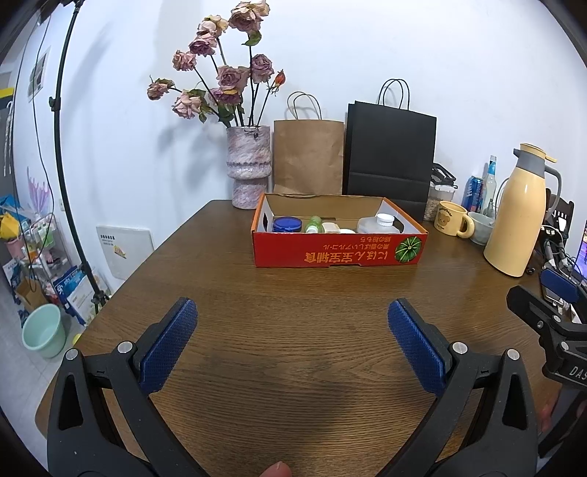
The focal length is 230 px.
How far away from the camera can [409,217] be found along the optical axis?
44.4 centimetres

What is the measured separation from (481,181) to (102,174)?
1556 mm

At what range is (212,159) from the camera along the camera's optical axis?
0.692 m

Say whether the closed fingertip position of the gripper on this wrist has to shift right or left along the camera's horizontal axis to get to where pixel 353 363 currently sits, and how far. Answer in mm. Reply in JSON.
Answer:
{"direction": "right", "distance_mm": 69}

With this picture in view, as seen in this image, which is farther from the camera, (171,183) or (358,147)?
(171,183)

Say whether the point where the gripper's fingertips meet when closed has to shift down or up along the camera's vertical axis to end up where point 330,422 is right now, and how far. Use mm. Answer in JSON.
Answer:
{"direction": "down", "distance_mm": 144}

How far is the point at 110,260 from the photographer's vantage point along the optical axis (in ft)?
3.041

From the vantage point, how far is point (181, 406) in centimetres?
15.5

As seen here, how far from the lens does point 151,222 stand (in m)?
0.816

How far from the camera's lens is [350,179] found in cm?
58.1

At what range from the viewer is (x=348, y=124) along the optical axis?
567 mm

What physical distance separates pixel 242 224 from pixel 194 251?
0.528 ft

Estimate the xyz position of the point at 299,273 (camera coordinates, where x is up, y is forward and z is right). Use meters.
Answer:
(-0.069, 0.377, 0.013)

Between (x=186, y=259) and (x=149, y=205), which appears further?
(x=149, y=205)

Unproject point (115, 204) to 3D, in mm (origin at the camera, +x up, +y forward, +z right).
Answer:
(128, 790, -799)

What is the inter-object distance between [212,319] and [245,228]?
28.6 centimetres

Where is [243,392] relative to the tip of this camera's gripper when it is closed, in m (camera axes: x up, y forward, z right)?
(-0.127, 0.052, -0.049)

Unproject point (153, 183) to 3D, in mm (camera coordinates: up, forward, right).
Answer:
(189, 739, -534)

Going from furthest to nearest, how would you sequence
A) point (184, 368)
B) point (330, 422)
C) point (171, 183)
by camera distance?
point (171, 183) → point (184, 368) → point (330, 422)

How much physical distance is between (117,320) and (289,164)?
567mm

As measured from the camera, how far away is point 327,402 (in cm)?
17.5

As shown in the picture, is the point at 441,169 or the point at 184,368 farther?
the point at 441,169

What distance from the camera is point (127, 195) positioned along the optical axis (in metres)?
0.766

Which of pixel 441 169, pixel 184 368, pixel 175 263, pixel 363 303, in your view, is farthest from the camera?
pixel 441 169

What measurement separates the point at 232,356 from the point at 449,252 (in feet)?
1.671

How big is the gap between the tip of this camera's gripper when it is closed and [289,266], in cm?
25.9

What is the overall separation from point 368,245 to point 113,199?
1.037 metres
